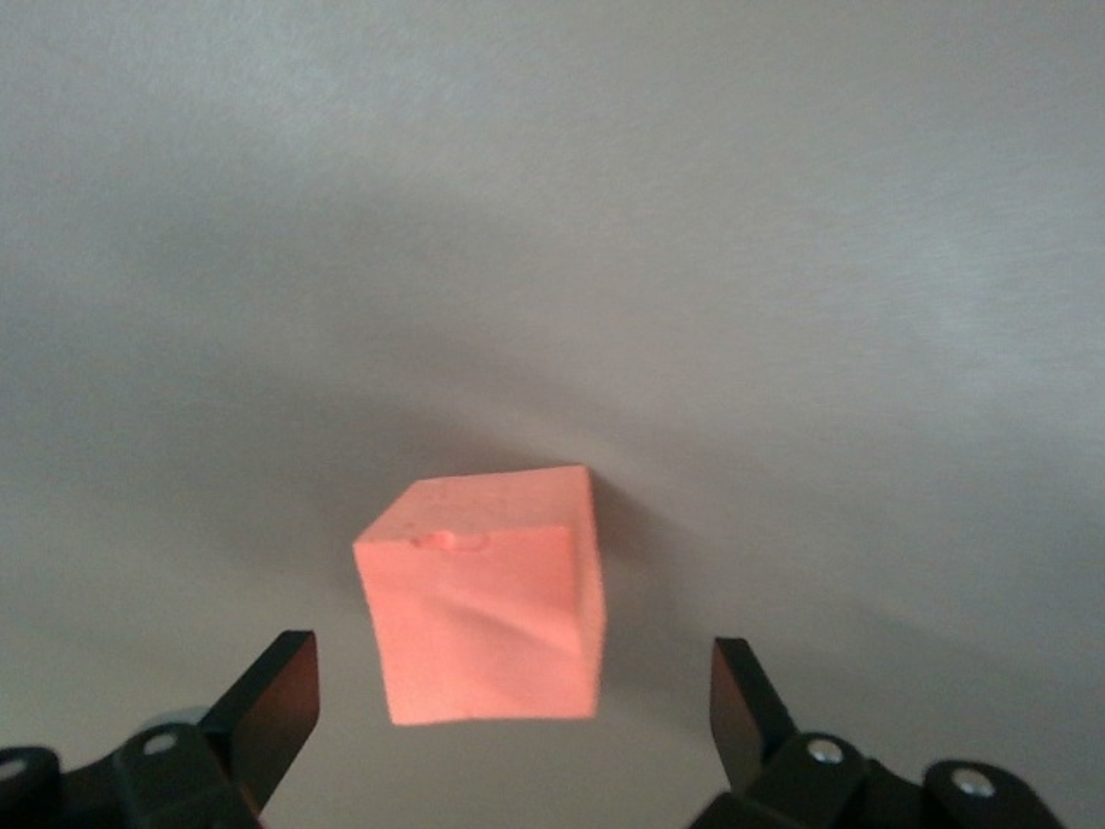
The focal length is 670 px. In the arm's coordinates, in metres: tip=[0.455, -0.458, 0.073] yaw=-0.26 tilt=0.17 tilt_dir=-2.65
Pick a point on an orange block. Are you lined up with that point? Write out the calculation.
Orange block: pixel (480, 574)
Spot straight below the gripper: (531, 626)
Offset right in the picture ≈ -0.015 m
Offset up in the picture ≈ 0.016 m
Picture right, in the arm's axes = (cos(yaw), sin(yaw)) = (cos(-0.26), sin(-0.26)) = (0.966, -0.257)
Picture up, in the arm's axes = (-sin(yaw), cos(yaw)) = (0.257, 0.966)
Move = offset right * picture right + offset up * picture up = -0.015 * (0.966, -0.257) + 0.016 * (0.257, 0.966) = (-0.010, 0.019) m
New position = tip + move = (0.455, -0.458) + (-0.010, 0.019) = (0.445, -0.439) m
Length of the move = sqrt((-0.010)^2 + 0.019^2) = 0.021 m
Lined up (within 0.02 m)? 0.021 >= 0.02, so no
